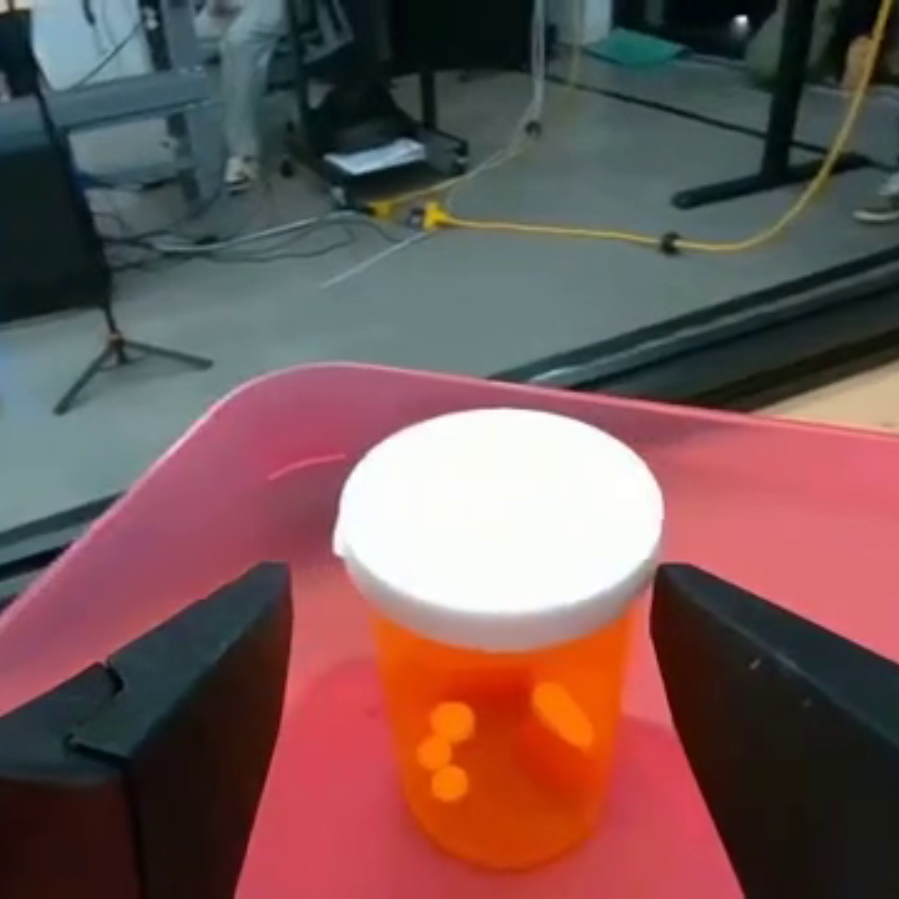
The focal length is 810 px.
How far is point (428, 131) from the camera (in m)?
2.878
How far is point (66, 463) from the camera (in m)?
1.707
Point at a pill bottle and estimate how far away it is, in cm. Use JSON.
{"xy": [498, 533], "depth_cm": 10.4}
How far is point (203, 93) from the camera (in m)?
2.519
